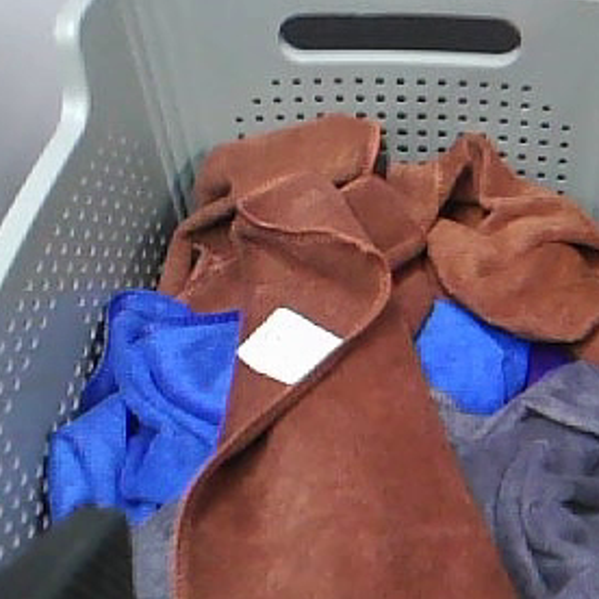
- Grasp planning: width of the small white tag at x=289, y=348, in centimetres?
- Approximately 2.8cm.
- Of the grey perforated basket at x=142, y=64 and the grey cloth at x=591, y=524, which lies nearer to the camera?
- It's the grey cloth.
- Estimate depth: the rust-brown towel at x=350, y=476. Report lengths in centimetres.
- About 37.2cm from the camera.
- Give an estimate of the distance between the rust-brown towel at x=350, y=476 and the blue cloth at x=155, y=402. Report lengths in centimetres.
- I'd say 10.4cm.
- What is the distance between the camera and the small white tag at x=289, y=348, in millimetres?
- Roughly 408mm.
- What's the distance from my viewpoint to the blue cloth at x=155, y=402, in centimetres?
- Looks like 43.3cm.
